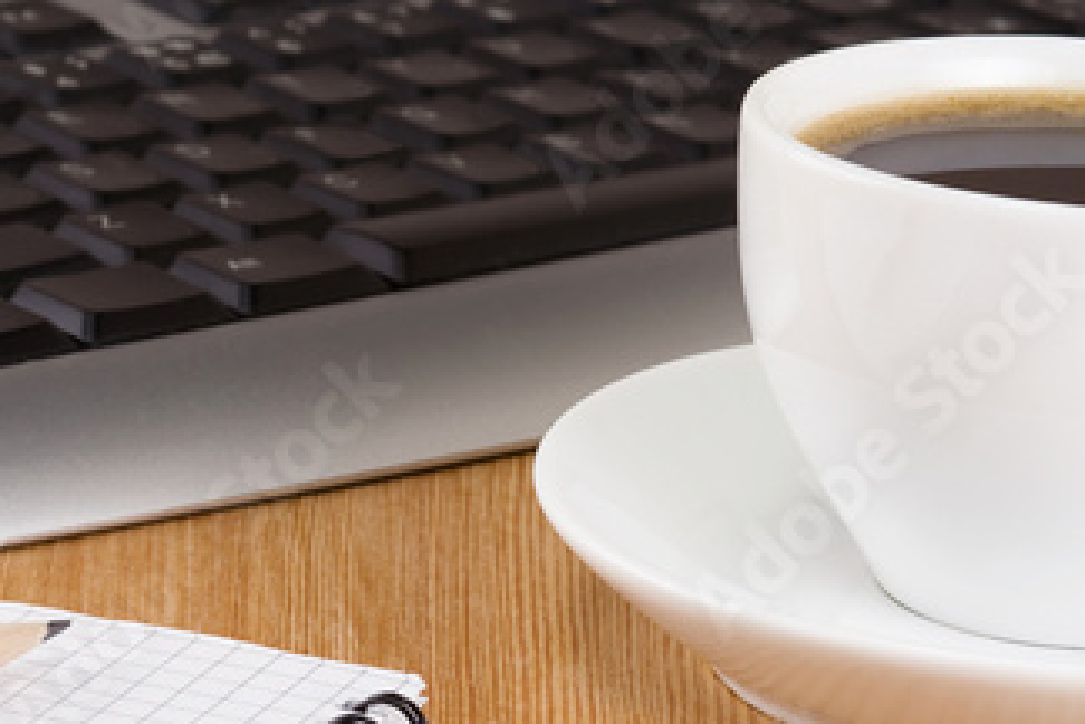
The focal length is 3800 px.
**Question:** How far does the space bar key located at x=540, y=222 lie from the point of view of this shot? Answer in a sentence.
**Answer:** The camera is 55.3 centimetres from the space bar key located at x=540, y=222.

